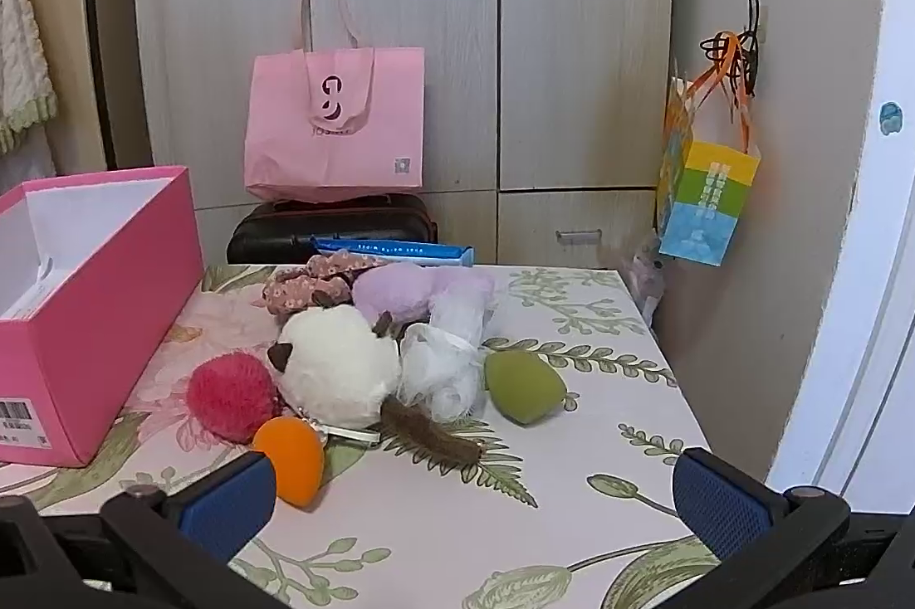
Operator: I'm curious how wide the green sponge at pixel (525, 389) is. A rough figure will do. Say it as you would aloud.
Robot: forty-two millimetres
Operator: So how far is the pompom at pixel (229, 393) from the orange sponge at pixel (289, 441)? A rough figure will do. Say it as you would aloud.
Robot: sixty-one millimetres
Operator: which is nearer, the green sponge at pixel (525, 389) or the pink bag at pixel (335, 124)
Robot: the green sponge
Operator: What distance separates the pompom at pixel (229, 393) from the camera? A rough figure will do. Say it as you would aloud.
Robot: three hundred fifty millimetres
